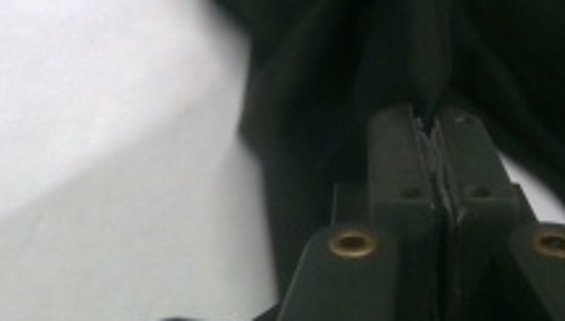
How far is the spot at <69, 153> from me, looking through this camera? 6.0 inches
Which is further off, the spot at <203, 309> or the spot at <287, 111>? the spot at <287, 111>
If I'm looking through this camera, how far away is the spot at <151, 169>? 6.2 inches
